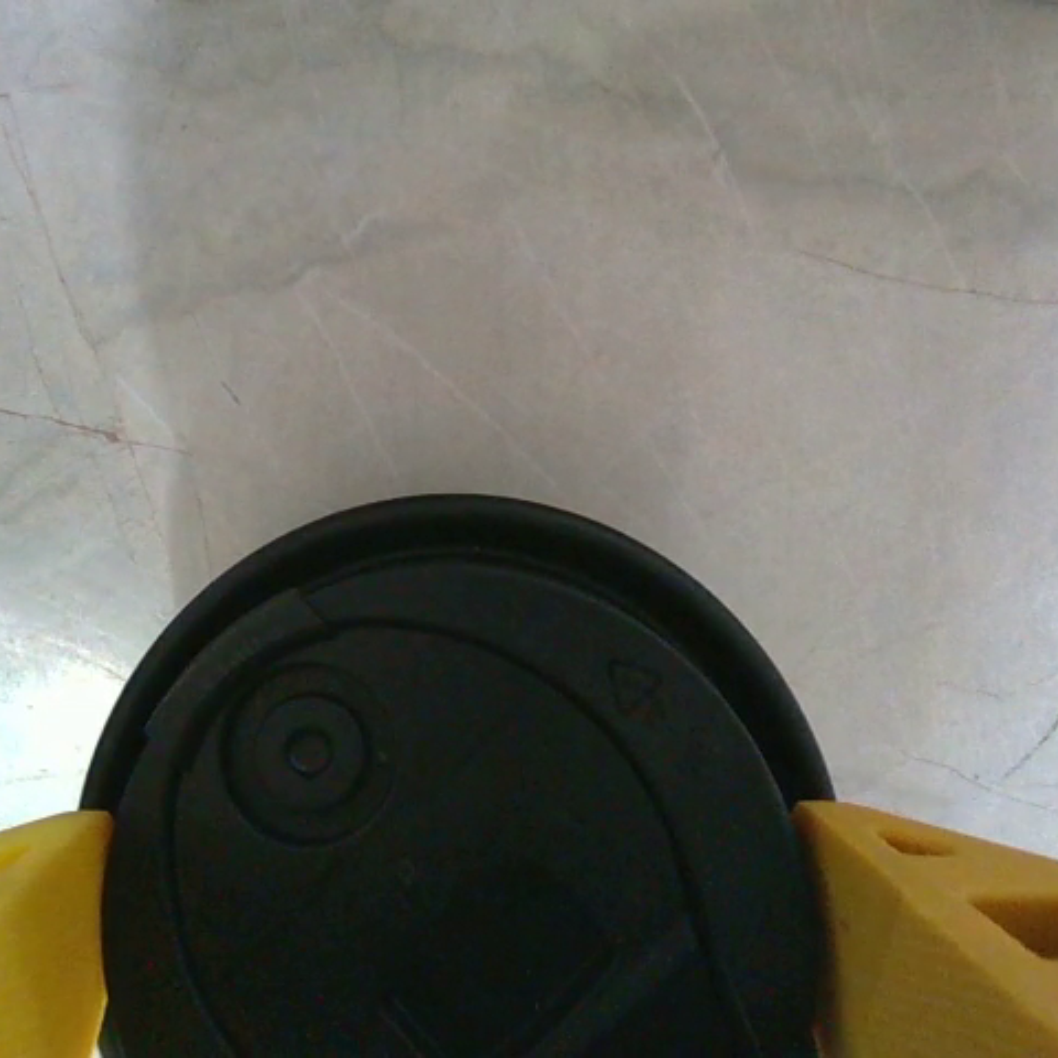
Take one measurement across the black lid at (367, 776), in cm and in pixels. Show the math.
Actual size: about 8.3 cm
Edges: (91, 776), (825, 776)
Apparent size = 825 - 91 = 734 px
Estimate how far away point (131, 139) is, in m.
0.144
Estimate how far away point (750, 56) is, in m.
0.138
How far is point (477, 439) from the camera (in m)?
0.155
